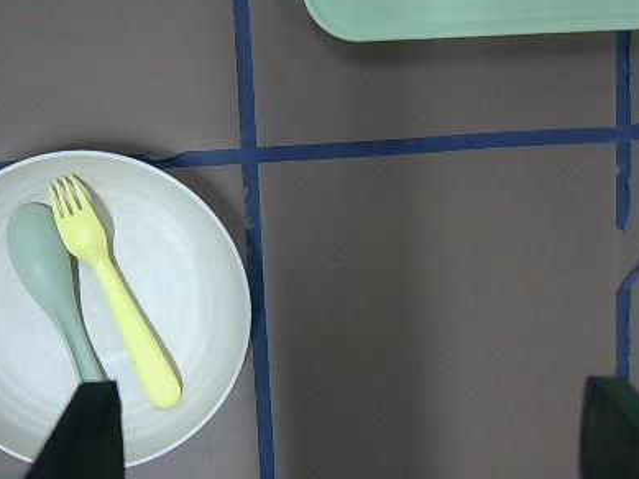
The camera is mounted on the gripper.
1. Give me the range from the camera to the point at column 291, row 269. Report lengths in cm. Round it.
Looks like 49 centimetres.
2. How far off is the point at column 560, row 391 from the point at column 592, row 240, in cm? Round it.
About 10 centimetres, straight-line.
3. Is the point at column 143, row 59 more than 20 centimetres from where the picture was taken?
yes
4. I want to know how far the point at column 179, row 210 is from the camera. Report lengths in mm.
Depth: 476 millimetres.
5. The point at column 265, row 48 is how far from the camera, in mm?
It's 468 millimetres away.
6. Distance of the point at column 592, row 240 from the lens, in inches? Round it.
Close to 20 inches.
